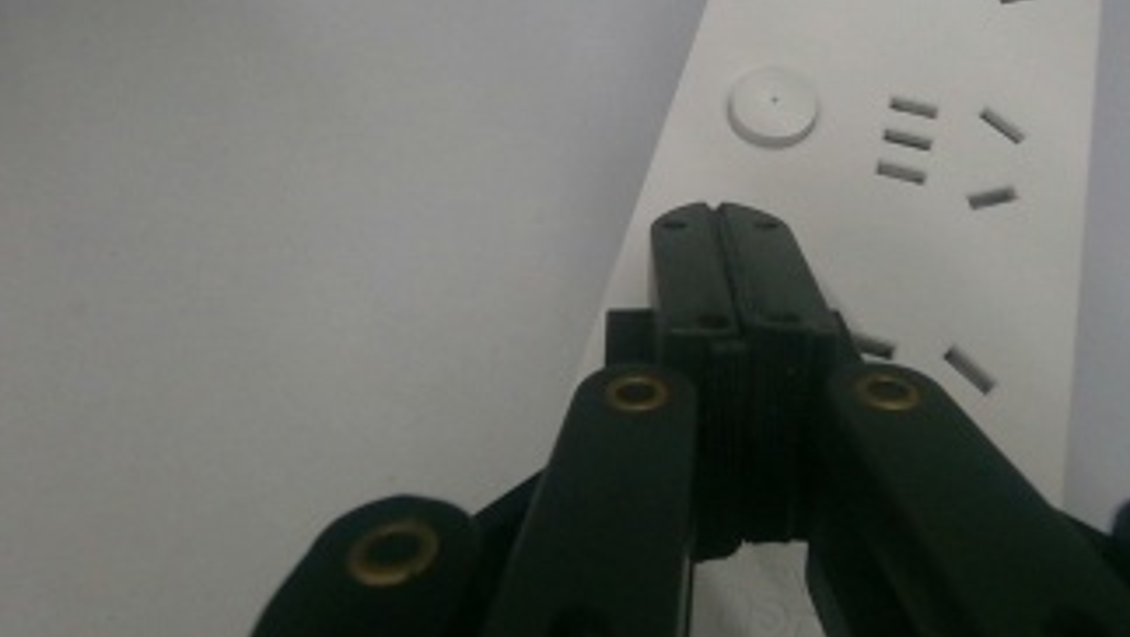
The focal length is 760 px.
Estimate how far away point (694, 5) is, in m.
0.178
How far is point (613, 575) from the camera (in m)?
0.049
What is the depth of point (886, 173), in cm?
12.3
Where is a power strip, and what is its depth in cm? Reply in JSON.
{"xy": [879, 117], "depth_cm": 12.6}
